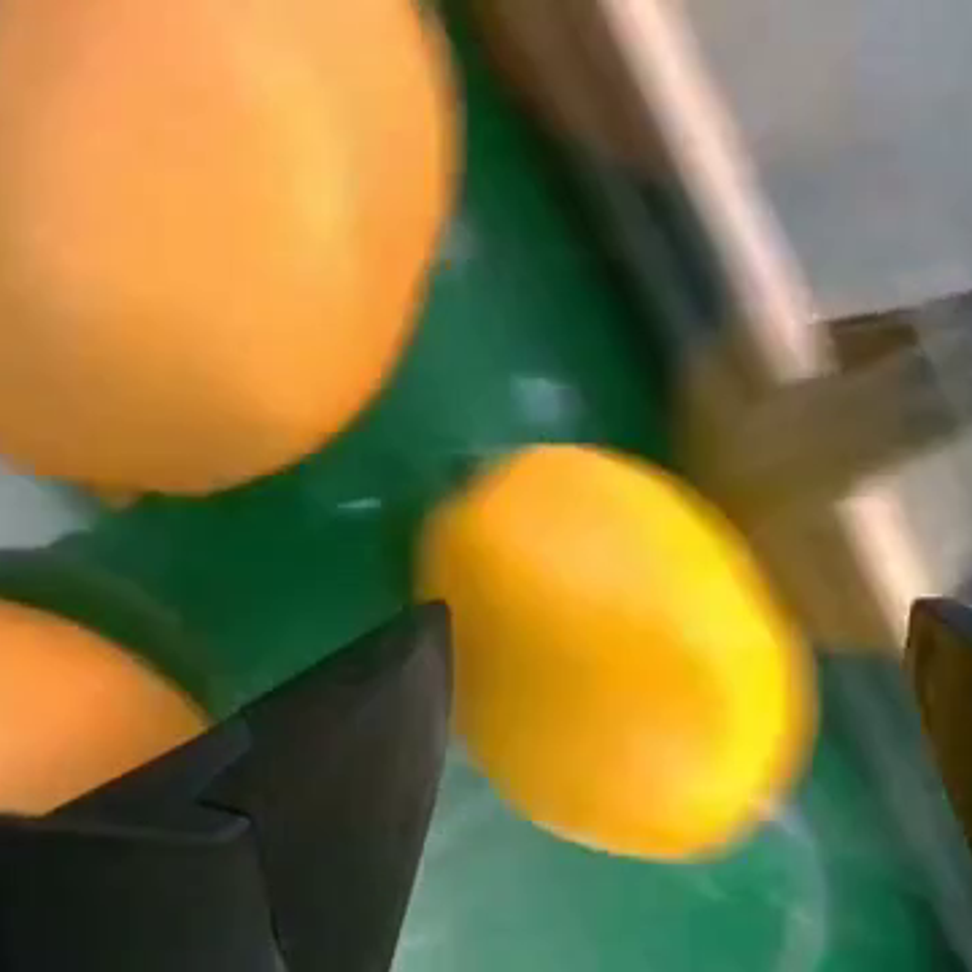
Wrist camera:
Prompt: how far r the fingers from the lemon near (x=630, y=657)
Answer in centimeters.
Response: 1.0 centimeters

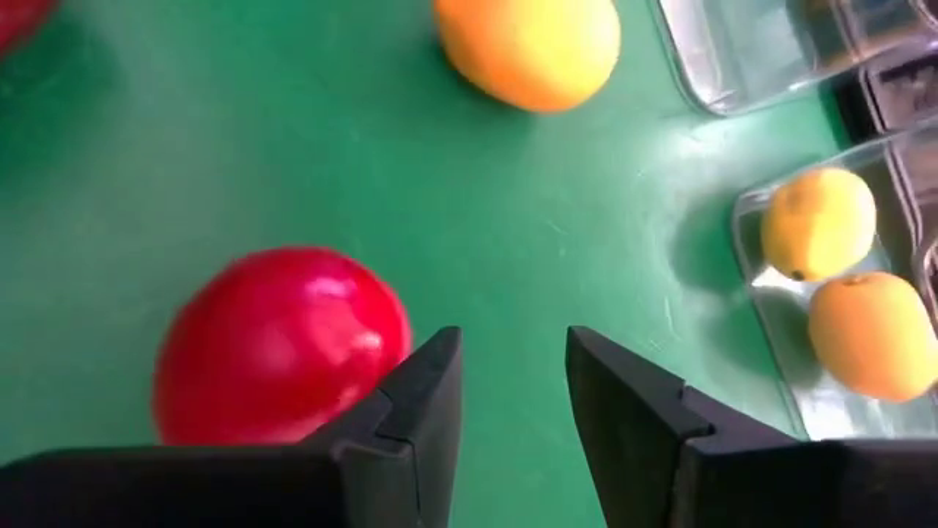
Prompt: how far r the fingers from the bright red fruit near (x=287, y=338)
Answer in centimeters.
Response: 6.0 centimeters

